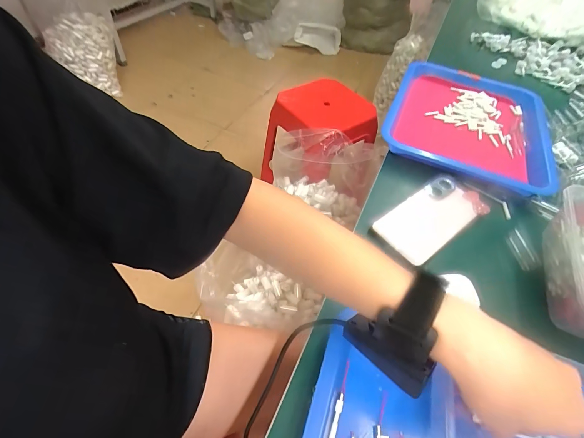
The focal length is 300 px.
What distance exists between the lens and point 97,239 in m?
0.222

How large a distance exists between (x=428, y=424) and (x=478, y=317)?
12.0 centimetres

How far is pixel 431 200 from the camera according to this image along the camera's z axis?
1.384 ft

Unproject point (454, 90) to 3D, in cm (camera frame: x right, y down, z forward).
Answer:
(35.1, -27.7, 63.6)

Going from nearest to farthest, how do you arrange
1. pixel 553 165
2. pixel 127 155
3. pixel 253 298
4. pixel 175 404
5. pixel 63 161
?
pixel 63 161
pixel 127 155
pixel 175 404
pixel 553 165
pixel 253 298

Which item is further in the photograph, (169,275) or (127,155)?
(169,275)

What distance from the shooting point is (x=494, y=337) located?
0.194 metres

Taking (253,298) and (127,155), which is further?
(253,298)

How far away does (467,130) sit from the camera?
55.2cm

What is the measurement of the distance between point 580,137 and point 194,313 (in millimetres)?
760

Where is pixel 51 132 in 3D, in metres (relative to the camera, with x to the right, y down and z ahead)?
(-0.129, -0.047, 0.159)

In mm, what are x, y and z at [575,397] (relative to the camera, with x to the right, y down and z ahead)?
(178, 112, 185)

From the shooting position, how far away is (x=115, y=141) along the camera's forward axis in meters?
0.183

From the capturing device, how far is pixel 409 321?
0.188m

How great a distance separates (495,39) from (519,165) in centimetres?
59.8

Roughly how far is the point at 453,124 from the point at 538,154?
144 millimetres

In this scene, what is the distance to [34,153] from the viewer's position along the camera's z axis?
163mm

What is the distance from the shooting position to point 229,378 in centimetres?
47.7

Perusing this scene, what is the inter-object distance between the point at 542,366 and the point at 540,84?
0.801m

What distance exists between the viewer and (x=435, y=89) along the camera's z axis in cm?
63.0

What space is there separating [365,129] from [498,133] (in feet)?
1.753

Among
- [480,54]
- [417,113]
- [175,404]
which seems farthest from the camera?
[480,54]

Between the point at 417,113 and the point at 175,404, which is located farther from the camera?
the point at 417,113
